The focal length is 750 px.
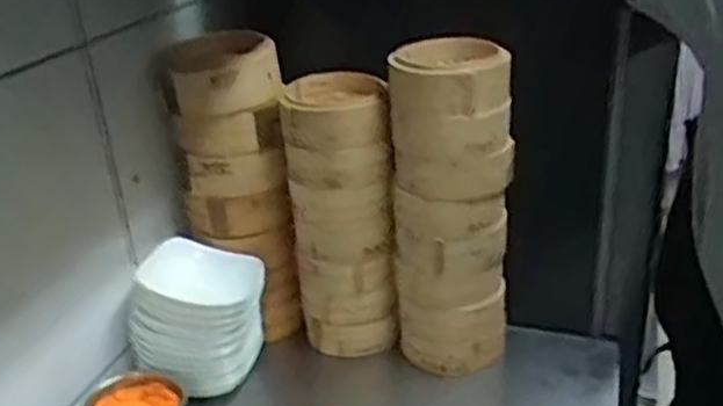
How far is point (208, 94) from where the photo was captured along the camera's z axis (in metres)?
1.02

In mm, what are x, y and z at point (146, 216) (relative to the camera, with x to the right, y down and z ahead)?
(-312, 19, 1078)

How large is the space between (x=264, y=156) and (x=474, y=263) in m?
0.34

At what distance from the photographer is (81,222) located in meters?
1.06

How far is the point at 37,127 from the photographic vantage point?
1013 mm

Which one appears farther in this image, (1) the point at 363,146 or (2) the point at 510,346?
(2) the point at 510,346

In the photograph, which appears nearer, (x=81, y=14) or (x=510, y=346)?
(x=81, y=14)

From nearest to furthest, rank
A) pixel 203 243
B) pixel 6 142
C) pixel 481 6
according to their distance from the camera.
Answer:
pixel 481 6 < pixel 6 142 < pixel 203 243

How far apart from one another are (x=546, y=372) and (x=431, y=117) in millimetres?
452

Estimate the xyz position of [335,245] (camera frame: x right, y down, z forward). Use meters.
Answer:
(-0.037, 0.061, 1.079)

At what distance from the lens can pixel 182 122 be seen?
1050 mm

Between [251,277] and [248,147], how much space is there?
20.2cm

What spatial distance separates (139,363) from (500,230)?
21.74 inches

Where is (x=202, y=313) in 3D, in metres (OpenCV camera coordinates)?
(-0.212, 0.148, 0.991)

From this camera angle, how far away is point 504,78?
3.136ft

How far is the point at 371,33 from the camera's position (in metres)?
1.21

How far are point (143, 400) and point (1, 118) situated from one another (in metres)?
0.43

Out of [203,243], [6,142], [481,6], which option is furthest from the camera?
[203,243]

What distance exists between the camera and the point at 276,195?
106.4 cm

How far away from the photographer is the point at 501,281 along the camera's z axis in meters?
1.17

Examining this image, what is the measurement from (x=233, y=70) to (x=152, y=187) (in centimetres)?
22.0

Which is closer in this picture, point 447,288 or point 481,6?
point 481,6

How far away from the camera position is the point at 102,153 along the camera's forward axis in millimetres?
1012
